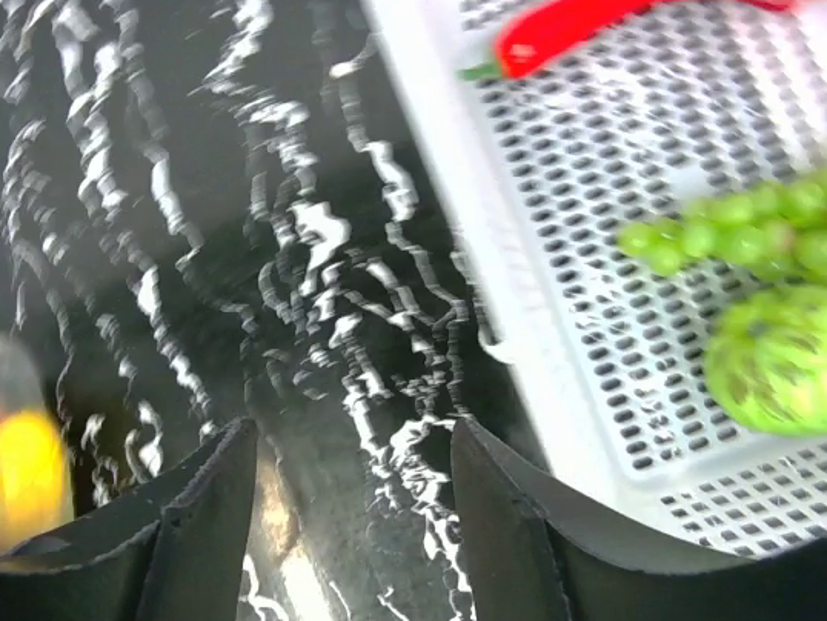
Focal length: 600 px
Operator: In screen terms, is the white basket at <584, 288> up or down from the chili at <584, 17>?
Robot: Down
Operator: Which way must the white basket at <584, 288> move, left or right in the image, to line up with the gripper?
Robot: Left
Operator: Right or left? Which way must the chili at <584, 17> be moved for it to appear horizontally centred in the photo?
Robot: Left
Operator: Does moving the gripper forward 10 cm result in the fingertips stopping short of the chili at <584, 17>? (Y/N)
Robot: Y
